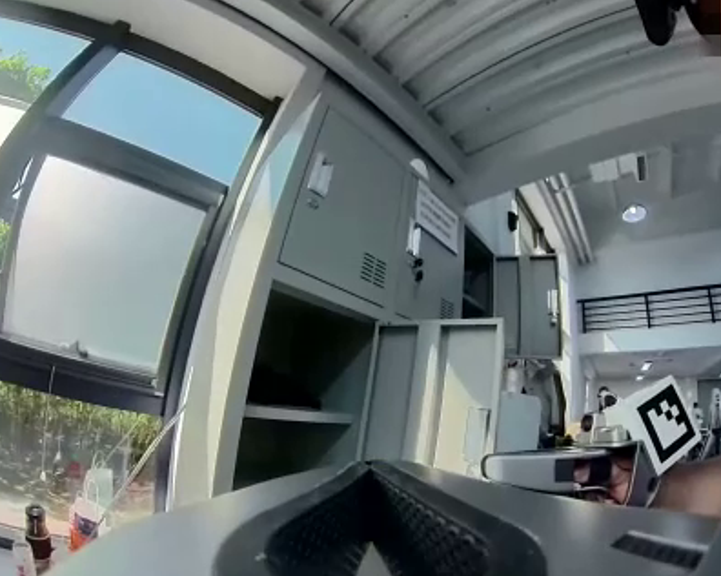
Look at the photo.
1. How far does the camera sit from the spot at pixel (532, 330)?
~90 centimeters
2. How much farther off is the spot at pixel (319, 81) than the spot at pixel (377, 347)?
~65 centimeters
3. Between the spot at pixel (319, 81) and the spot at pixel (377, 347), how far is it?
~134 centimeters
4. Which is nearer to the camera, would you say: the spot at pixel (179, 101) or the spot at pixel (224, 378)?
the spot at pixel (224, 378)
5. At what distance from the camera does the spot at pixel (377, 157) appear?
~68 centimeters
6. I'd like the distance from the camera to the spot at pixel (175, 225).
~102 centimeters
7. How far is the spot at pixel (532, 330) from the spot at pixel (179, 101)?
~184 centimeters
